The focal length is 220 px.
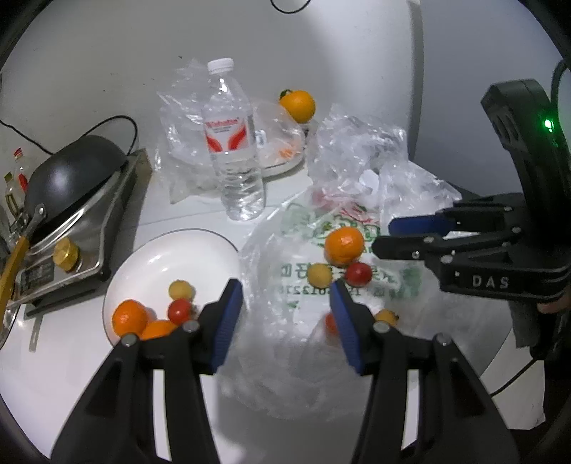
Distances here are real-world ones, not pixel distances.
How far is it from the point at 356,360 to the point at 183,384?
0.187 feet

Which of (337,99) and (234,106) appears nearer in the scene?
(234,106)

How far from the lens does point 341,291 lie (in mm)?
102

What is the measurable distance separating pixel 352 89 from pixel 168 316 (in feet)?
2.513

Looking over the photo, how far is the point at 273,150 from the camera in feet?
1.242

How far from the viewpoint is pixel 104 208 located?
0.794 feet

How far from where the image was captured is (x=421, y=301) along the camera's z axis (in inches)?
7.54

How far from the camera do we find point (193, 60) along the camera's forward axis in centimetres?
30.2

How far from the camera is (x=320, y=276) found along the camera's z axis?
0.698ft

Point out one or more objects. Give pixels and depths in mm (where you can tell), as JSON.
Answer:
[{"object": "black wok", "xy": [67, 178]}, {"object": "red tomato", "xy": [179, 309], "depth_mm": 176}, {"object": "water bottle", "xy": [232, 142]}, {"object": "white plate", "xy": [186, 250], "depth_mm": 255}]

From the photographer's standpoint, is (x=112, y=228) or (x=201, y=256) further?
(x=112, y=228)

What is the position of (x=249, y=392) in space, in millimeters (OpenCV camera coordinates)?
(-28, 133, 142)

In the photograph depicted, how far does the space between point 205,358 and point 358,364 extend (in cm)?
5.3

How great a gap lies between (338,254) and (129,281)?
25.2cm

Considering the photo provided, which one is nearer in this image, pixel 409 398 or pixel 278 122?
pixel 409 398

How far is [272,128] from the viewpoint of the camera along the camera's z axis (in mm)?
377

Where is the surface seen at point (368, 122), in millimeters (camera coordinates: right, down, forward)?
(118, -150, 262)

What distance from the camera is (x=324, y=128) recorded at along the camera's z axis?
0.279 m
